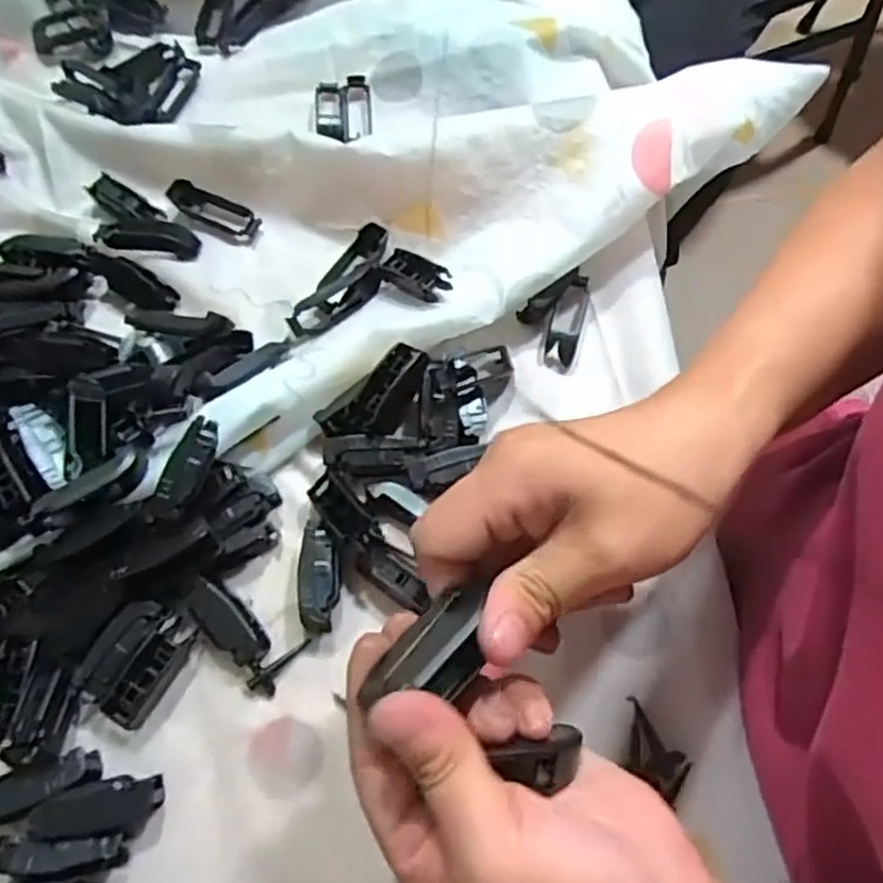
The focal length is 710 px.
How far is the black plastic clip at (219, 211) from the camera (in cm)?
41.1
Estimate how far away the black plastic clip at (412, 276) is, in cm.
37.3
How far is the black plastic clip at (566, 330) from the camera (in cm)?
37.4
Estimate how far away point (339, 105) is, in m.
0.429
